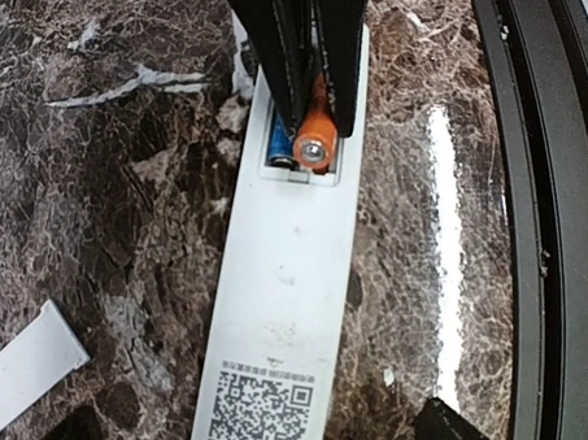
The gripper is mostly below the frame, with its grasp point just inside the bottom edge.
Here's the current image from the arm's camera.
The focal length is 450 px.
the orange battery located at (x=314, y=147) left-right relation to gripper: right
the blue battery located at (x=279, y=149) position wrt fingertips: right 1 cm, up 5 cm, forward 6 cm
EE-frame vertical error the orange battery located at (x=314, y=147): up 5 cm
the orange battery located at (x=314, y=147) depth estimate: 11 cm
